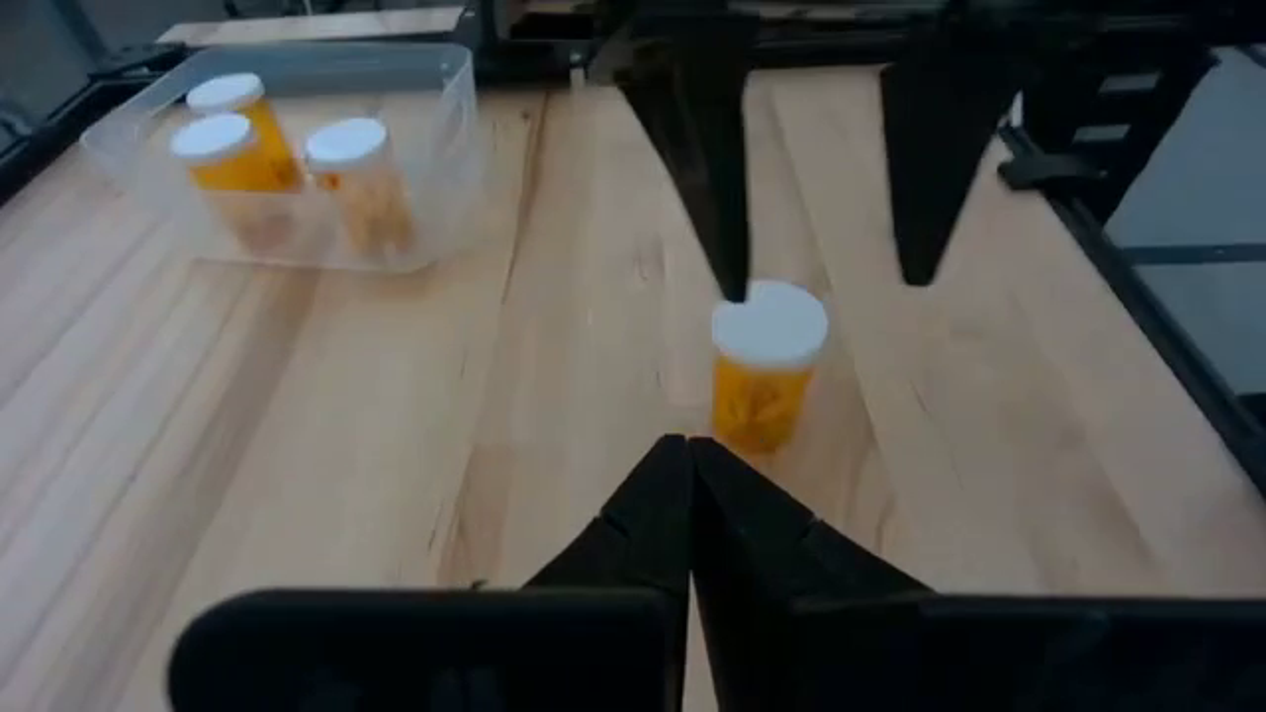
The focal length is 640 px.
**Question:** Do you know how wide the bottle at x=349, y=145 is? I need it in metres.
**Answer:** 0.041 m

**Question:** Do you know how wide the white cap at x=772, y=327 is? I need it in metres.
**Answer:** 0.043 m

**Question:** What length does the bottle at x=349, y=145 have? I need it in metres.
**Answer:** 0.077 m

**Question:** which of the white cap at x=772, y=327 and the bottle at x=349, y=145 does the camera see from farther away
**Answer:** the bottle

